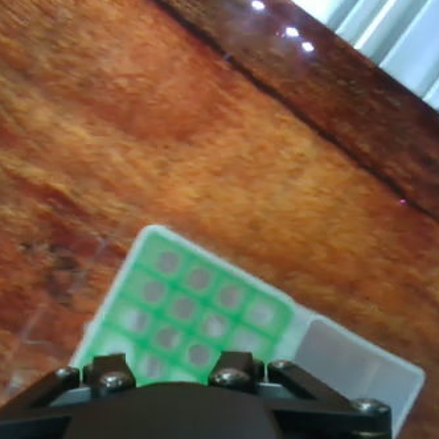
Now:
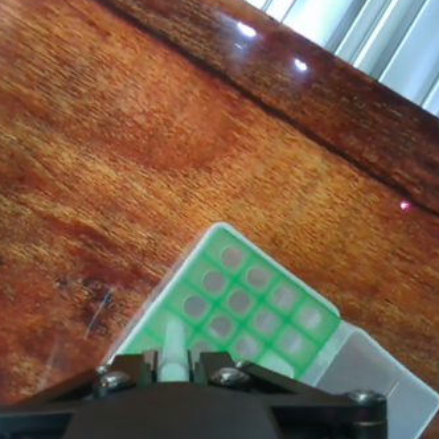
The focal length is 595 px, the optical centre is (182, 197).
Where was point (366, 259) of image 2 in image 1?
[349, 254]
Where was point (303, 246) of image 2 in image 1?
[283, 234]
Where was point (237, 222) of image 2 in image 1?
[214, 203]
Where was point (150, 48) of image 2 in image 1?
[139, 6]
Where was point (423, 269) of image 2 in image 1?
[408, 269]
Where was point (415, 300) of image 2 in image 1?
[395, 301]
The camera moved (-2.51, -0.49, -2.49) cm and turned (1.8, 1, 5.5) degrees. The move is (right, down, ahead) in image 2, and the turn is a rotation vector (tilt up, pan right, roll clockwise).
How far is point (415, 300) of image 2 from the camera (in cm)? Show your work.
In image 1: (395, 301)
Lens distortion: small
Without the rotation = (395, 301) rotated by (-1.8, -1, -5.5) degrees = (394, 299)
Shift in x = 394 - 415 = -21 px
Pixels from centre = 394 - 182 = 212 px
Depth = (focal length * move right - pixels from centre * move ahead) / shift = (595 * (-2.51) - 212 * (-2.49)) / (-21) = (-1493.45 - (-527.88)) / (-21) = -965.57 / (-21) = 46.0 cm
